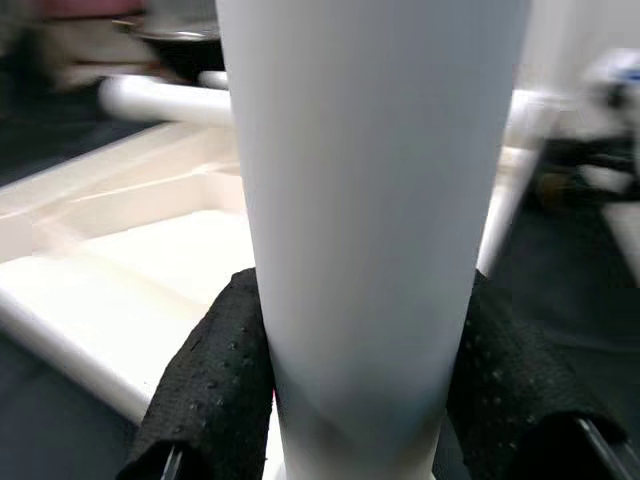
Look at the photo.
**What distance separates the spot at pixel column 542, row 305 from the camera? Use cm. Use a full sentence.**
From the viewpoint of this photo, the spot at pixel column 542, row 305 is 29.0 cm away.

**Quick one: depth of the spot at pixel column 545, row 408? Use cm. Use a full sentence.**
The spot at pixel column 545, row 408 appears at a camera distance of 5.5 cm.

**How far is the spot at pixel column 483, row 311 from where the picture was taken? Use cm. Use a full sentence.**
The spot at pixel column 483, row 311 appears at a camera distance of 7.1 cm.

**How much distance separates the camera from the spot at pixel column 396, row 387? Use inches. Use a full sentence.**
In camera coordinates, the spot at pixel column 396, row 387 has a depth of 2.6 in.

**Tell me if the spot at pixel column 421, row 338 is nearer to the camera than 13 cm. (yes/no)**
yes

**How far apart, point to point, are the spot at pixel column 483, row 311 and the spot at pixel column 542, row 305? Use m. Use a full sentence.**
The 3D distance between the spot at pixel column 483, row 311 and the spot at pixel column 542, row 305 comes to 0.257 m.

